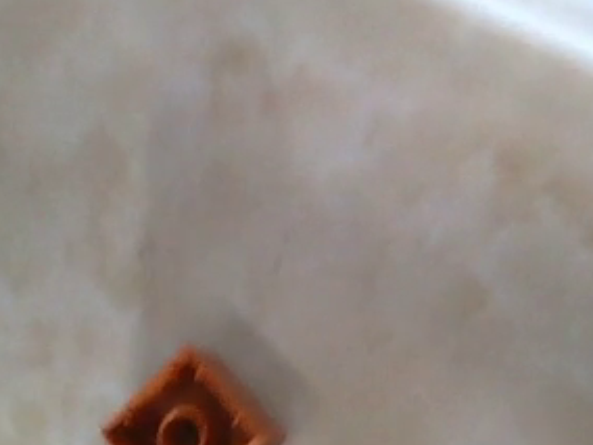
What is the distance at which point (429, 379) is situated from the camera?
0.709 feet

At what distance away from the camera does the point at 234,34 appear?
0.878ft

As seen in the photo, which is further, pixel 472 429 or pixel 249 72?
pixel 249 72

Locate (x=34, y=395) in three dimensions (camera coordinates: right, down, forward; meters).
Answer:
(-0.078, 0.052, 0.254)

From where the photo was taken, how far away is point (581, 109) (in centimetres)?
22.2

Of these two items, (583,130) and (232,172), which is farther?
(232,172)

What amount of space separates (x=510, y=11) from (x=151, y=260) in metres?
0.128

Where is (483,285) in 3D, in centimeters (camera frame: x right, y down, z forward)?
(5.0, 1.7, 21.8)

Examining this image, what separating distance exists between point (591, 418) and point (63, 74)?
202 mm

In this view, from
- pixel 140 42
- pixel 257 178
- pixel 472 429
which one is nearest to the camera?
pixel 472 429

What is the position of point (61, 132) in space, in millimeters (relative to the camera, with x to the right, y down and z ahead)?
(-78, -30, 279)

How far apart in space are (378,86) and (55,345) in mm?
125

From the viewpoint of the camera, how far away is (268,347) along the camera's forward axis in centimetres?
23.4

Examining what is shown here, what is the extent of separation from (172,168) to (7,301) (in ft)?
0.220

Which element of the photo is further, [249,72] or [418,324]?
[249,72]

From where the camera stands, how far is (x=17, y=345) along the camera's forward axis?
0.261 meters

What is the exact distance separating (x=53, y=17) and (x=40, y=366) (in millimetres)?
123

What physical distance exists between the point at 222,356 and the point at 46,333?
0.194 ft

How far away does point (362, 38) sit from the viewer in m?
0.252

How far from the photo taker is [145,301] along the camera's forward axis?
0.251m

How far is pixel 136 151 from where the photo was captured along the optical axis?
267 millimetres

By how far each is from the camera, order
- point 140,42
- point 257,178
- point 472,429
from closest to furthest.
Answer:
1. point 472,429
2. point 257,178
3. point 140,42

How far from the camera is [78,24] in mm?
291
